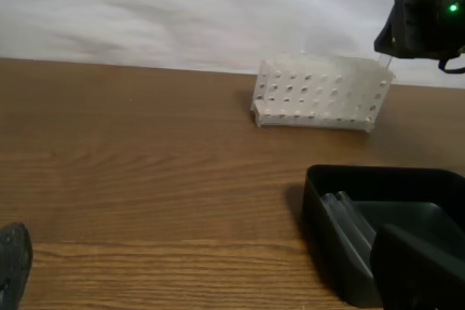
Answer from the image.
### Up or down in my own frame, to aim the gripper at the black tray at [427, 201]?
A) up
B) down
B) down

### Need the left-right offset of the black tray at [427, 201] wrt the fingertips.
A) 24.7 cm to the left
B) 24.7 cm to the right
B) 24.7 cm to the right

